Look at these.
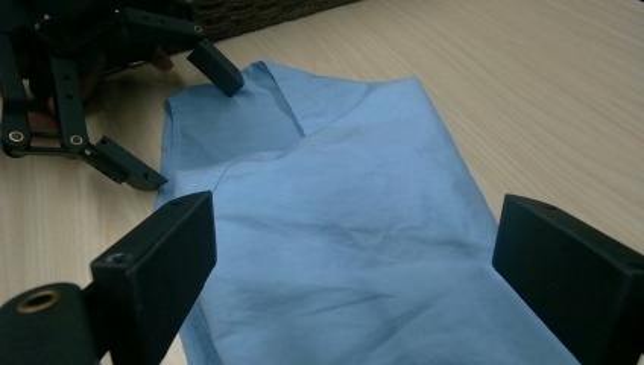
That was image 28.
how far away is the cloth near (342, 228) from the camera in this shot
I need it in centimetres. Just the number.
15.9

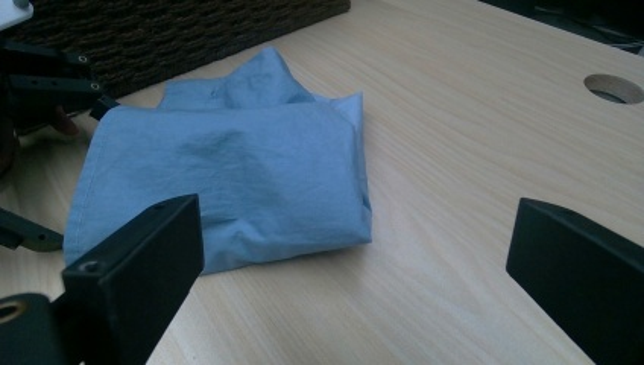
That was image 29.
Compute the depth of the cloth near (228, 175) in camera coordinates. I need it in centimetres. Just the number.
18.5

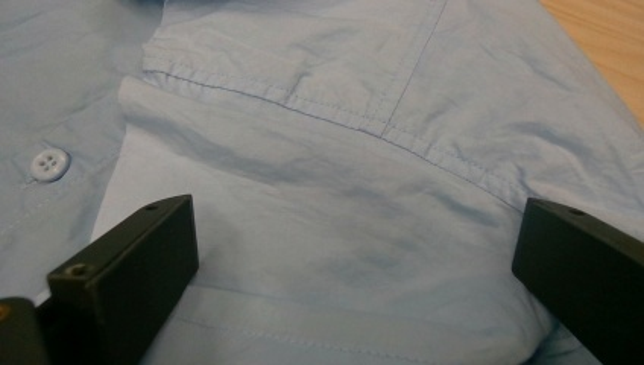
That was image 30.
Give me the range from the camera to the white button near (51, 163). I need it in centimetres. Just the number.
10.6

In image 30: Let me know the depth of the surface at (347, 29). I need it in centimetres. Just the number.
13.3

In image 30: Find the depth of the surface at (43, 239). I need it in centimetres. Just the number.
9.8

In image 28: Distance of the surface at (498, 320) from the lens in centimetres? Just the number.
13.3

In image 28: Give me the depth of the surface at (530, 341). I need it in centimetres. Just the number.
12.9

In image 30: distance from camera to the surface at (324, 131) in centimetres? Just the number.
10.4

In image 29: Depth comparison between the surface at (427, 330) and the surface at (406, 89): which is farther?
surface at (406, 89)

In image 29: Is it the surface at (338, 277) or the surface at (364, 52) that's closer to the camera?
surface at (338, 277)

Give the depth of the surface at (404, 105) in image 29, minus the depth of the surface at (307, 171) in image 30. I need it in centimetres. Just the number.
19.3

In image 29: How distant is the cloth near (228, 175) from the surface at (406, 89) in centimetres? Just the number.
20.1

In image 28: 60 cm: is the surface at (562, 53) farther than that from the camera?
Nope

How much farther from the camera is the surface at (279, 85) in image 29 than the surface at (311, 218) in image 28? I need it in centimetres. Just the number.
9.9

